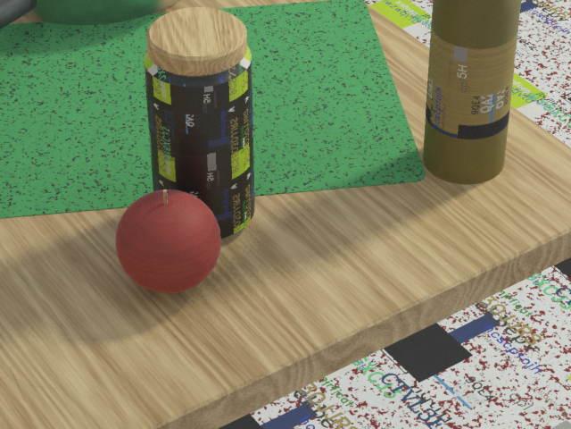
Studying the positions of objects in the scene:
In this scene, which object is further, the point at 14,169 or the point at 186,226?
the point at 14,169

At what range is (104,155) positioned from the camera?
1128mm

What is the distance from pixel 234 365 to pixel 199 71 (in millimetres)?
187

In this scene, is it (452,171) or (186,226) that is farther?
(452,171)

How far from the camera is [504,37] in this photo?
1.029m

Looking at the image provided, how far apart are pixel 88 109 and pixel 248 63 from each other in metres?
0.232

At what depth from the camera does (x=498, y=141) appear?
42.76 inches

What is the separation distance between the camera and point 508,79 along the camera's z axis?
105.7 centimetres

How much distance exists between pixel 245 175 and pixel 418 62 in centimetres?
26.1

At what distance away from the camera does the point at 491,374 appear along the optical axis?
82.46 inches

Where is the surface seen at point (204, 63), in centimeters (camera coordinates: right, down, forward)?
(-5.1, -9.5, 95.6)

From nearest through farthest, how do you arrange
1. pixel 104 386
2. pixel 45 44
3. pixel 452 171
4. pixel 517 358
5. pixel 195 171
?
pixel 104 386, pixel 195 171, pixel 452 171, pixel 45 44, pixel 517 358

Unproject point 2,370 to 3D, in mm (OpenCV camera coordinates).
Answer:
(-177, 97, 951)

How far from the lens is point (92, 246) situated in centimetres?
104.6

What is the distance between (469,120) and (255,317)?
0.701 ft

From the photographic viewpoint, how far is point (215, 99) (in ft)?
3.187

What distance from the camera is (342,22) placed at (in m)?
1.276

